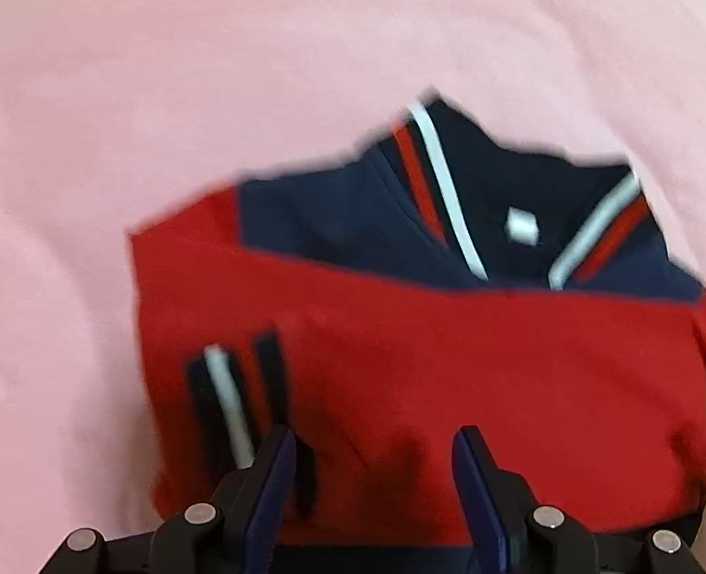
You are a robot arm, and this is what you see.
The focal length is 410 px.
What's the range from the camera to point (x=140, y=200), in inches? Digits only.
6.5
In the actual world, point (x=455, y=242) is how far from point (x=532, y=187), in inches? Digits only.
2.0
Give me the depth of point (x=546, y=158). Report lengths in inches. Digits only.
7.0
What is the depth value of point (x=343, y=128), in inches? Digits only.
7.1
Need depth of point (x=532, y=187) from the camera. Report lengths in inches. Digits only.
6.8
